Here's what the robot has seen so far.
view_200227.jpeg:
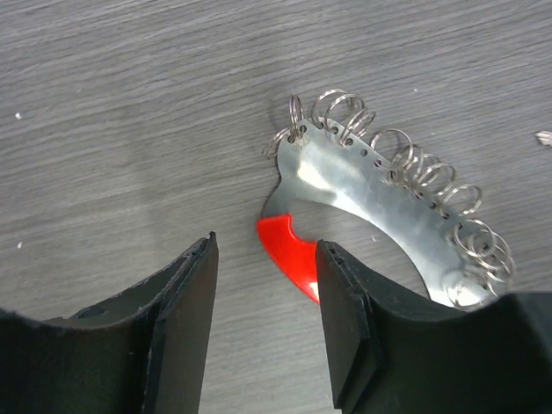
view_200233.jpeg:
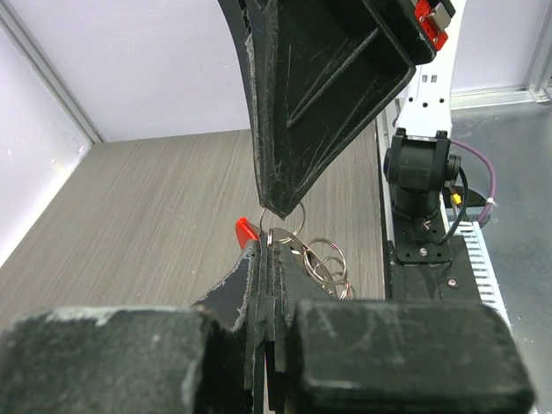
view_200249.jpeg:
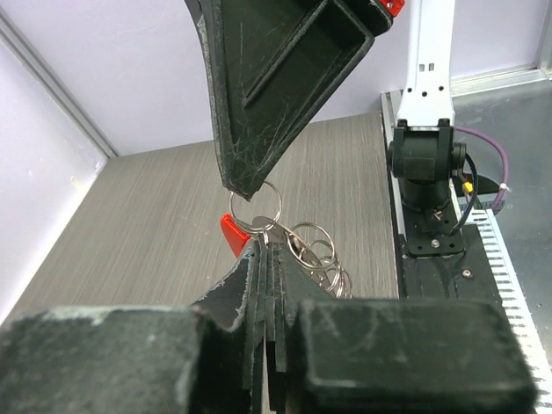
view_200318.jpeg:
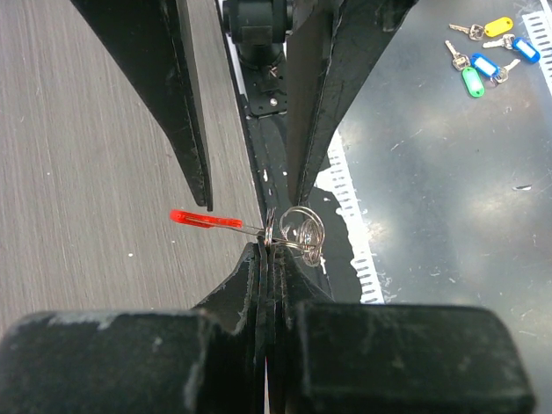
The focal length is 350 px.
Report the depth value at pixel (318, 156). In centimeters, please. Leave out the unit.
11.9

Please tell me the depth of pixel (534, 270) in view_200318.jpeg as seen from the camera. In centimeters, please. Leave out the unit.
48.0

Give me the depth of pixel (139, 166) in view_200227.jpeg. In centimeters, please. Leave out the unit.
19.2

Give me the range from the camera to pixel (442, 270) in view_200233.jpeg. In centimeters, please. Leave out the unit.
45.3

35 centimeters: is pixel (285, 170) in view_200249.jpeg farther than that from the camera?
Yes.

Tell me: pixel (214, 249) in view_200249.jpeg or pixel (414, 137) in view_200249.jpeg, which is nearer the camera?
pixel (414, 137) in view_200249.jpeg

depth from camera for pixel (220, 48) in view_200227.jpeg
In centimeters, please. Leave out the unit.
18.5

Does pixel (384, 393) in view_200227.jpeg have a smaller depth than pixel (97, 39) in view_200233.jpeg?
Yes.

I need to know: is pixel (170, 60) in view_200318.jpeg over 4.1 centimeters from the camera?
Yes.

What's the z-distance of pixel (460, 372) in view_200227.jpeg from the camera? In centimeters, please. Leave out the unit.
4.7

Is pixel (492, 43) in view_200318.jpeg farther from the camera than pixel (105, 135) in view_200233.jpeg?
No.

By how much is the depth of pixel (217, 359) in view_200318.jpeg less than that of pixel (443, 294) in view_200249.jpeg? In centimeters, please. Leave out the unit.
39.3

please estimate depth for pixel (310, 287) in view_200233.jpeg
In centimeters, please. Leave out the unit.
9.2

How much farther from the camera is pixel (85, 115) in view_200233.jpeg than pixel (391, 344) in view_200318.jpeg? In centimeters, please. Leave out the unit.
82.9

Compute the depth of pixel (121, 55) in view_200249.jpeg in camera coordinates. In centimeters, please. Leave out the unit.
72.7

